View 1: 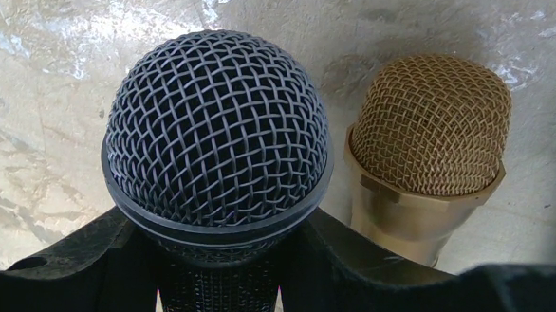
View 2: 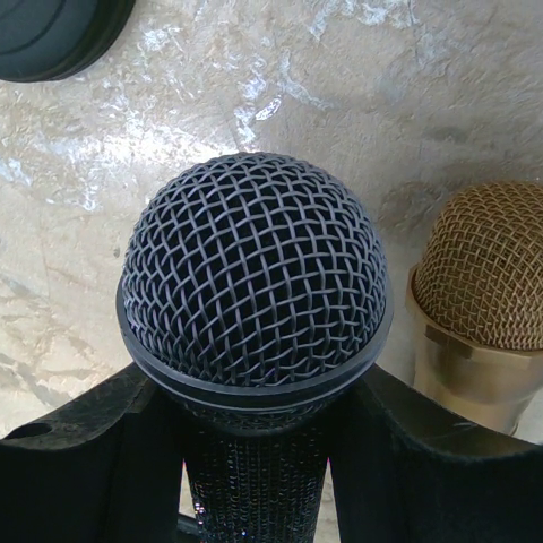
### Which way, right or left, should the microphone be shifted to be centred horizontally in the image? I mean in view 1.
Left.

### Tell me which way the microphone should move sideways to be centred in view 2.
Left.

